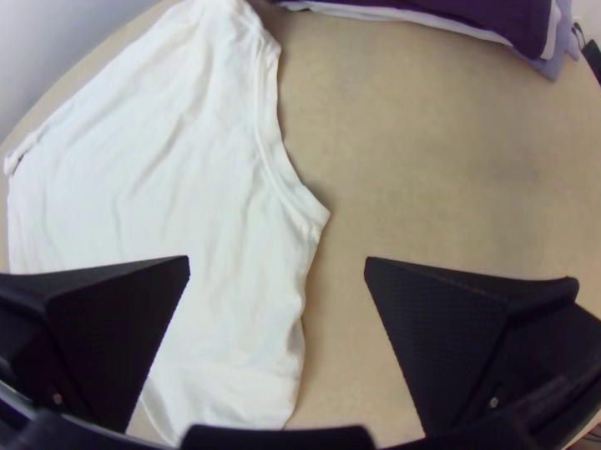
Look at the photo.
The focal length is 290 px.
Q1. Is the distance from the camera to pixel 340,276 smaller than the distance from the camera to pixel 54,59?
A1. yep

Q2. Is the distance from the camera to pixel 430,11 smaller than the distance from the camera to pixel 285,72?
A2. yep

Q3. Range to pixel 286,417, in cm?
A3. about 22.0 cm

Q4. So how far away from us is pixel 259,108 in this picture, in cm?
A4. about 24.9 cm

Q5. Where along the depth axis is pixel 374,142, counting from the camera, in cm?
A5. about 22.2 cm

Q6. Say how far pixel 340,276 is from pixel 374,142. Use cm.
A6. about 11.0 cm

